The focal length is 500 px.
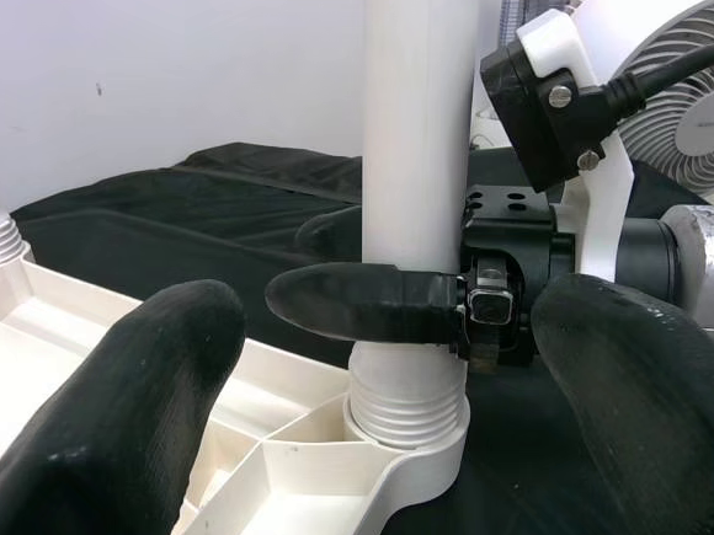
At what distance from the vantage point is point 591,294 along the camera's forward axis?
8.8 cm

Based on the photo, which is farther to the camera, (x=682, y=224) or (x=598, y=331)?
(x=682, y=224)

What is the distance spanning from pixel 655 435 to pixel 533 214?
0.398ft

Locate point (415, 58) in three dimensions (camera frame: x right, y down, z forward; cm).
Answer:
(1.9, -7.0, 16.6)

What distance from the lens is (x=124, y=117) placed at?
0.56 m

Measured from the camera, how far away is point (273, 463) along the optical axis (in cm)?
20.9

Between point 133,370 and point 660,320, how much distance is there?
0.07 m

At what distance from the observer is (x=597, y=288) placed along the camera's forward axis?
0.09m

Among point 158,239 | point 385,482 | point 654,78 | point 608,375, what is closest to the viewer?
point 608,375

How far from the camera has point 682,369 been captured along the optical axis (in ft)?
0.21

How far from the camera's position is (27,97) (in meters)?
0.47

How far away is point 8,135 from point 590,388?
551 mm

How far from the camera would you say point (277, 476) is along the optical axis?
212 millimetres

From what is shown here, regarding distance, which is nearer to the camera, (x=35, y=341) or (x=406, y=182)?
(x=406, y=182)

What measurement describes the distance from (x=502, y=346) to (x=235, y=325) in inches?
4.36

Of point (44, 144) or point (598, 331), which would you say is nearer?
point (598, 331)

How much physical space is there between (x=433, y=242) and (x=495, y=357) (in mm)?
46

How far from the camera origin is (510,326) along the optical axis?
0.17m

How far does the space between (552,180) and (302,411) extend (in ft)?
0.54

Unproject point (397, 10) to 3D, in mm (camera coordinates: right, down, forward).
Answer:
(13, -84, 163)

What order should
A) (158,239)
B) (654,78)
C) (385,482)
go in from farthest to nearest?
(158,239) > (385,482) > (654,78)

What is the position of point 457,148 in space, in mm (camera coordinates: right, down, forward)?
(36, -43, 179)

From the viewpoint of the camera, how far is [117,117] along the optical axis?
0.55 meters
